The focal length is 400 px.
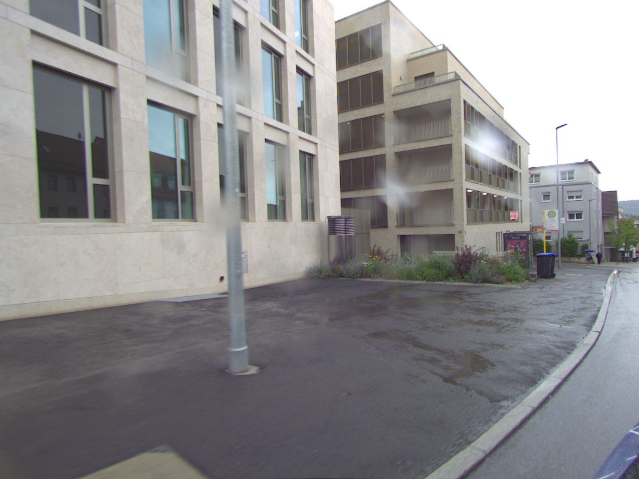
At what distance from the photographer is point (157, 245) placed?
421 inches

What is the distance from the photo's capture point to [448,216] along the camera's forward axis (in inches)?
1150

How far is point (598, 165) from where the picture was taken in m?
60.6

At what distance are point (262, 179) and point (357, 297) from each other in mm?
6411

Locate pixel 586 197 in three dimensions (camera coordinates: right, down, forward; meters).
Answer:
(36.53, -5.51, 53.70)

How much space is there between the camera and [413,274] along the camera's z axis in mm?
15990

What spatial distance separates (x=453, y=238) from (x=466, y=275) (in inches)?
573

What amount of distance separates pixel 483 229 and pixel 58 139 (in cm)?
2727

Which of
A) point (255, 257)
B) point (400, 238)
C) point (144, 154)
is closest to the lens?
point (144, 154)

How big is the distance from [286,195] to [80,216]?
30.2 ft

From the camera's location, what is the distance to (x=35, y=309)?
797 cm

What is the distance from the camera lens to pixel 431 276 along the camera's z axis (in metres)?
15.5

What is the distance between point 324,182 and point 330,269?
480 cm

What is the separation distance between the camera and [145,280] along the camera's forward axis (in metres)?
10.3

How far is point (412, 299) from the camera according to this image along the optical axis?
35.2 feet

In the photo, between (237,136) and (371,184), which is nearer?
(237,136)

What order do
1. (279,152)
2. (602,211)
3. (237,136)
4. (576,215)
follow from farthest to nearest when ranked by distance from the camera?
(602,211), (576,215), (279,152), (237,136)

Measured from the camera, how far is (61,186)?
8784 mm

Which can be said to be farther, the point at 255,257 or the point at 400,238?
the point at 400,238

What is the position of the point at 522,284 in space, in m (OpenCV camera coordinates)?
(7.24, 1.55, 14.12)

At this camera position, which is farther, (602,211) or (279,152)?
(602,211)

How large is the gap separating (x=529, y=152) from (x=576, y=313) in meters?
44.2

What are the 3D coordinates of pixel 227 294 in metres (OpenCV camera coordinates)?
(-2.80, 1.61, 12.19)
